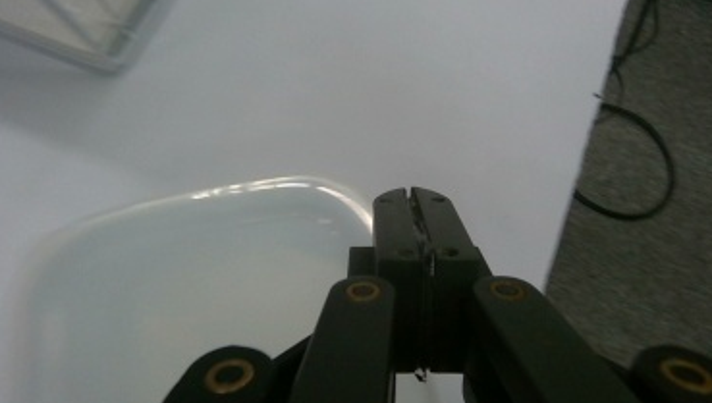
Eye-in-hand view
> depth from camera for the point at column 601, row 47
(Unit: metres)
0.209m
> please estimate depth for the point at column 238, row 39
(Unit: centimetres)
21.7cm
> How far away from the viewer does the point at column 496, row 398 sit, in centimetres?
6.4cm
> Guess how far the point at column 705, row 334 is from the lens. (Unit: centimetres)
81.8cm
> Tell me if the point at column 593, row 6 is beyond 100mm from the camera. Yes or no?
yes
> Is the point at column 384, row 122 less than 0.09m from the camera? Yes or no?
no
